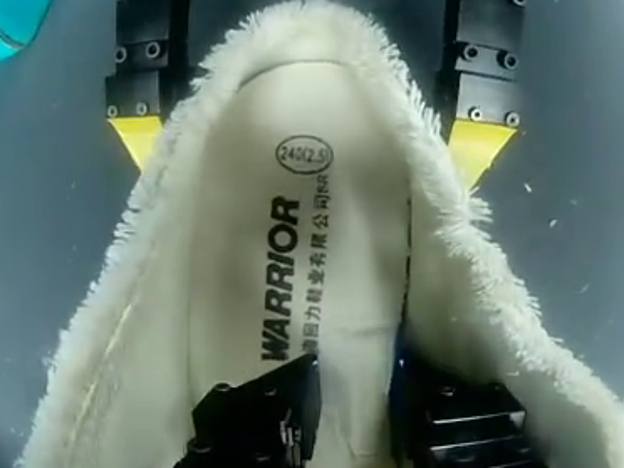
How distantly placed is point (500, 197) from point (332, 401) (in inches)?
3.91

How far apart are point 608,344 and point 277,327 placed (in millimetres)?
167

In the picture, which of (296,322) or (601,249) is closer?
(296,322)

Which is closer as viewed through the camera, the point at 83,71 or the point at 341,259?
the point at 341,259

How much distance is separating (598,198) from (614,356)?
0.291 feet

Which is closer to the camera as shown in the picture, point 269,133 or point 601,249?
point 269,133

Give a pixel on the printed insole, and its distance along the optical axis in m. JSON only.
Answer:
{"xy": [314, 272], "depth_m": 0.103}

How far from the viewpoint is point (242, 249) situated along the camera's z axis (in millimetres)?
104

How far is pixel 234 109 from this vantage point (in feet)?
0.334

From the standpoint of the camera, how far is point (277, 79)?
101mm

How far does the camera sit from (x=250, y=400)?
0.266ft

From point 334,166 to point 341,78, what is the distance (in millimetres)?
28

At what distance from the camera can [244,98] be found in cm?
10.2

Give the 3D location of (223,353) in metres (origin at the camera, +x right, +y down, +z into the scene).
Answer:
(-0.027, 0.036, 0.102)

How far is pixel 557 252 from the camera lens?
128mm

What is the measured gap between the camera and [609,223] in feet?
0.422

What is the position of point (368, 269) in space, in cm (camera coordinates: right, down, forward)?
(1.6, 1.0, 10.1)

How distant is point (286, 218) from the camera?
0.104 metres
